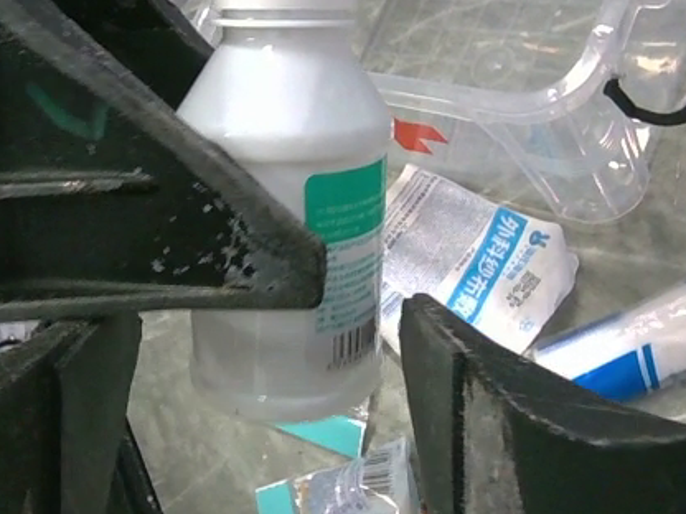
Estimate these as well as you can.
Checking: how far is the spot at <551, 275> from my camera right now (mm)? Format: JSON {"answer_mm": 308}
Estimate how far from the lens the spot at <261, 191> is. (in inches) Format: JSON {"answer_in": 4.5}
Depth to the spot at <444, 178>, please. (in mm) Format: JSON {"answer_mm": 354}
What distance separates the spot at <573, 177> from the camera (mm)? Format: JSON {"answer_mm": 278}
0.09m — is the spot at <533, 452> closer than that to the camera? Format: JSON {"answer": true}
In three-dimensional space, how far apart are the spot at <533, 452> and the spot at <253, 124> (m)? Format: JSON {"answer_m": 0.072}
